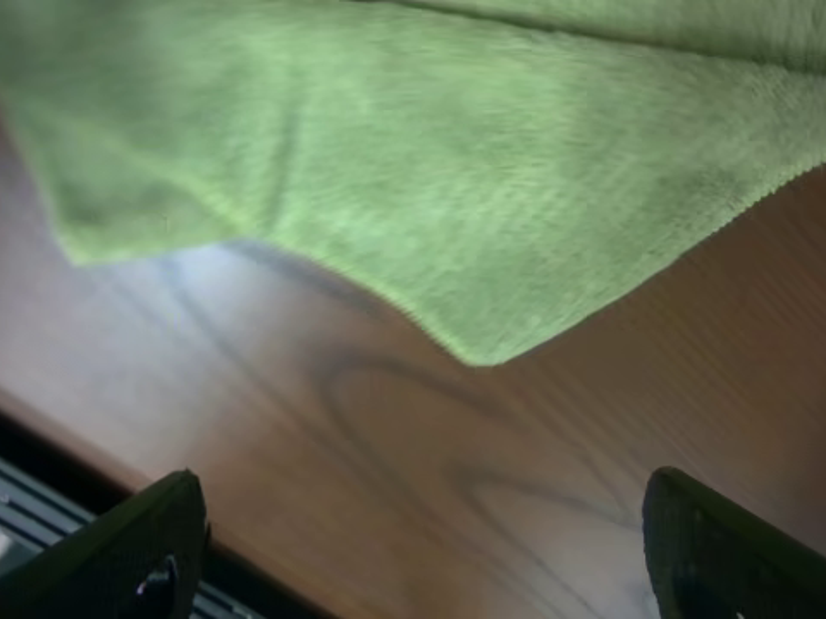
[INFO] left/right shift for the green cloth @ [493, 152]: 3 cm to the right
[INFO] wrist frame vert delta from the gripper's centerline to the green cloth @ [493, 152]: 4 cm up
[INFO] the green cloth @ [493, 152] ahead of fingertips along the approach axis: 14 cm
